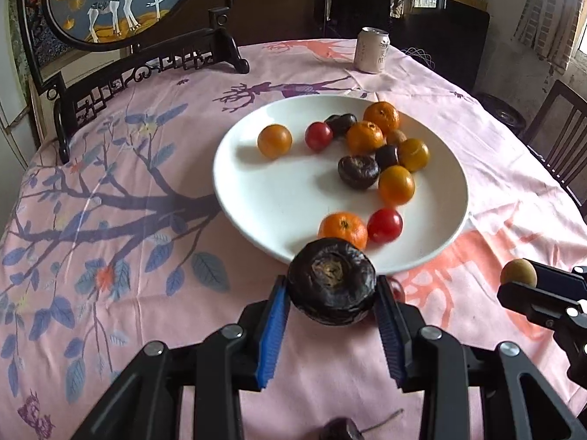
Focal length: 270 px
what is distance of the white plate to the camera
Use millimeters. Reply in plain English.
Relative to the camera, the white plate sits at a depth of 243 mm.
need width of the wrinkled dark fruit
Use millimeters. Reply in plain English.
In reality, the wrinkled dark fruit is 40 mm wide.
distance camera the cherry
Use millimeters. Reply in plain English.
The cherry appears at a camera distance of 120 mm.
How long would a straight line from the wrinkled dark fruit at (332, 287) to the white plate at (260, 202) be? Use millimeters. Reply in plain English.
Taking depth into account, the wrinkled dark fruit and the white plate are 154 mm apart.
